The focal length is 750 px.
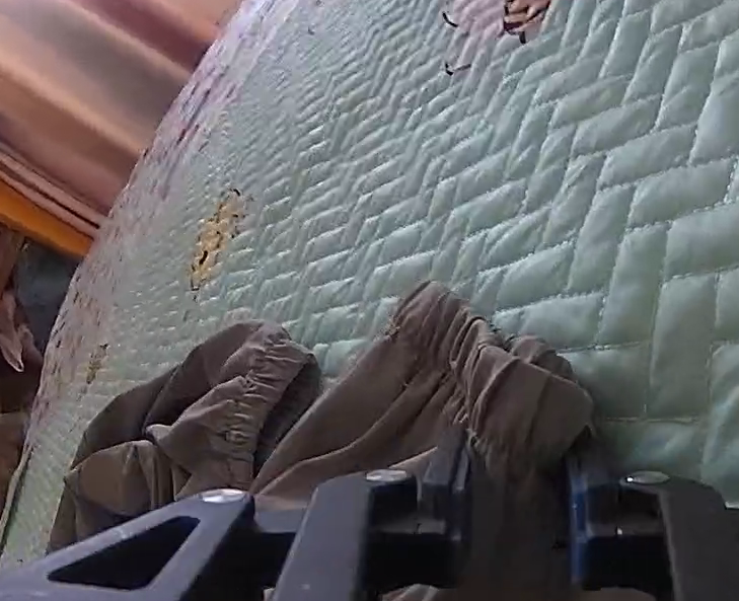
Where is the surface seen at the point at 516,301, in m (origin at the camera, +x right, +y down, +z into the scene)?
(0.040, 0.000, 0.204)

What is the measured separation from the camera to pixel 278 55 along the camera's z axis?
731mm

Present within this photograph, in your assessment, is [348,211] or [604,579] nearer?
[604,579]

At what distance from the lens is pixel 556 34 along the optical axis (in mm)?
257

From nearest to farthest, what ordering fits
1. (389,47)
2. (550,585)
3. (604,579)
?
(604,579) < (550,585) < (389,47)

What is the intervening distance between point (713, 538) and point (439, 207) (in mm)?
207

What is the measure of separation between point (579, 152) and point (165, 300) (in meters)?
0.501

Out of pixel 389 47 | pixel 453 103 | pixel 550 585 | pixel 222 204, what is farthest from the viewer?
pixel 222 204

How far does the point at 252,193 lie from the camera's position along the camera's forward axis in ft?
1.763

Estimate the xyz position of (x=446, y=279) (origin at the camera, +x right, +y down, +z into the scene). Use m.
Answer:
(0.025, -0.007, 0.242)

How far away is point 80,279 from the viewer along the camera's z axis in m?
1.671

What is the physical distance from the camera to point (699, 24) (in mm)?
187

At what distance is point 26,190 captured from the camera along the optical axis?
2349 mm

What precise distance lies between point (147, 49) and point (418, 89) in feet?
7.175

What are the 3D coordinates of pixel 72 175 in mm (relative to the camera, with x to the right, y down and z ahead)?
(-1024, -402, 2417)

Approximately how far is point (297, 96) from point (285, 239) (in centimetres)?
17.4

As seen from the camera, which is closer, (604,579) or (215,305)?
(604,579)

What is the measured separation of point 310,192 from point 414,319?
250mm

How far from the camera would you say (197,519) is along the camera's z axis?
0.088 m

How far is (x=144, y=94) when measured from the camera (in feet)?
7.715

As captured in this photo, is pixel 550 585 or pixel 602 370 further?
pixel 602 370

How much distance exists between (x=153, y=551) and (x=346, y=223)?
0.273 m

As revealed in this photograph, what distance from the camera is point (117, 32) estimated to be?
224.3 cm
